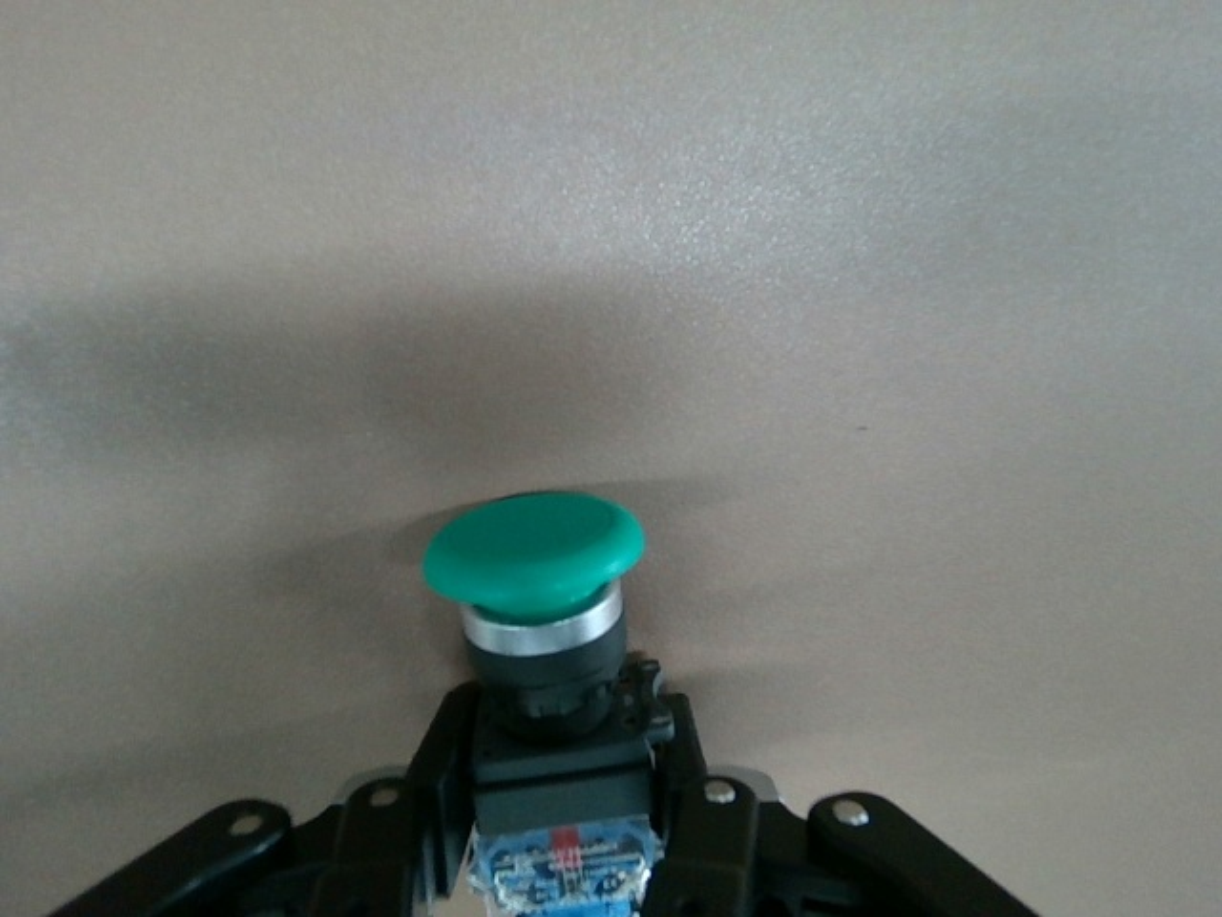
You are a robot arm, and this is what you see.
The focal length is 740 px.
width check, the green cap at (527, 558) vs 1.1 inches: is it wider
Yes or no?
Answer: Yes
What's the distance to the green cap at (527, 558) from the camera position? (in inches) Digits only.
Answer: 5.0
